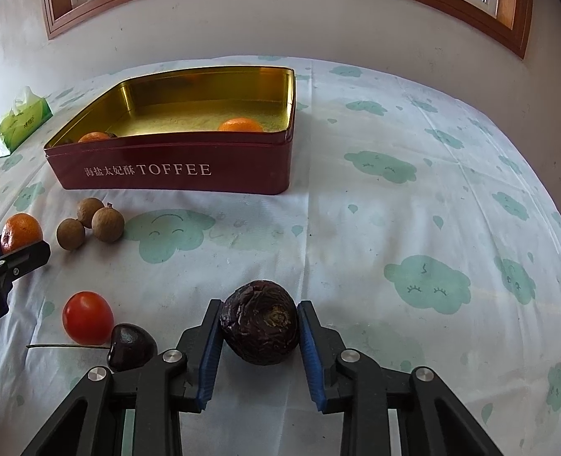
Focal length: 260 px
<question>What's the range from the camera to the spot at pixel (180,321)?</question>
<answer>Roughly 12.3 cm.</answer>
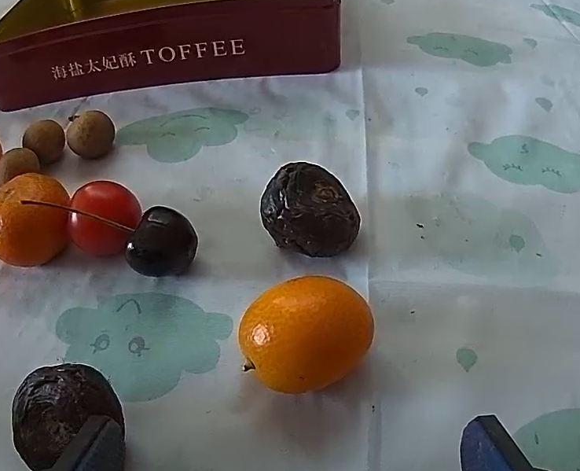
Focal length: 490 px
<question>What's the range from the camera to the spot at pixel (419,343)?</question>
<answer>Roughly 15.9 cm.</answer>
